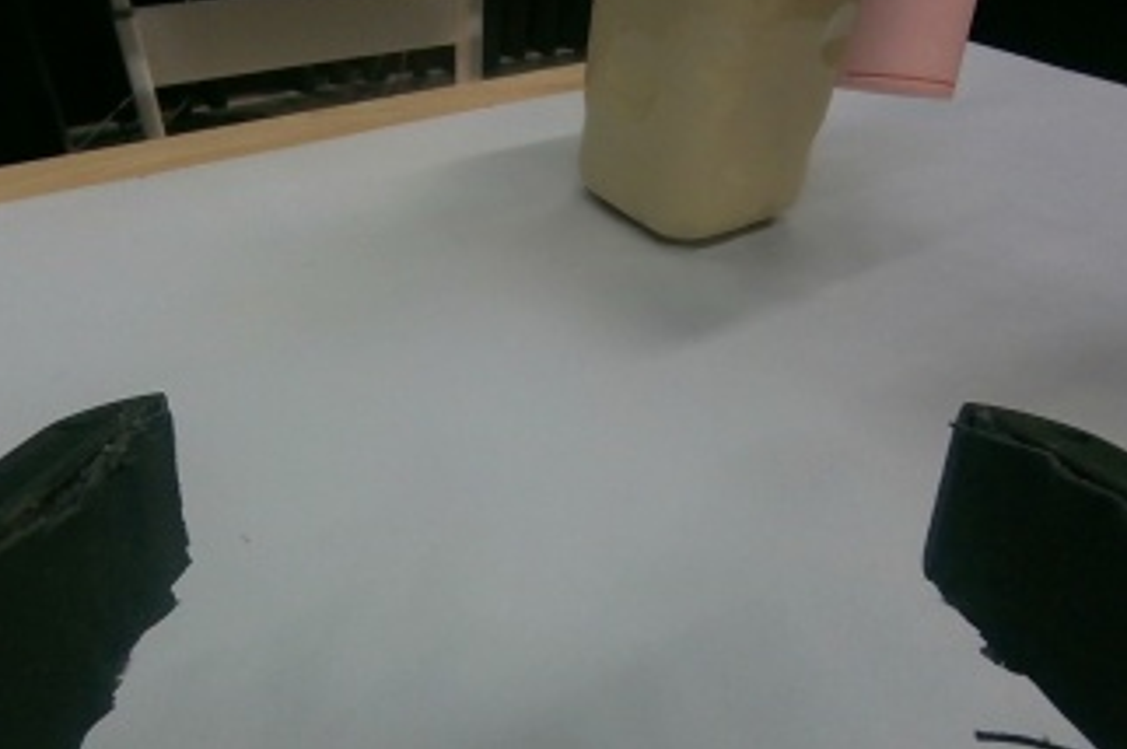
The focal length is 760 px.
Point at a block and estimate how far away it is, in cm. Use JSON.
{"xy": [705, 99], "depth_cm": 28.1}
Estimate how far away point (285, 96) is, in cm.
203.3
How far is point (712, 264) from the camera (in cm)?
31.8
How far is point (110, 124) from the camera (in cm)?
167.6
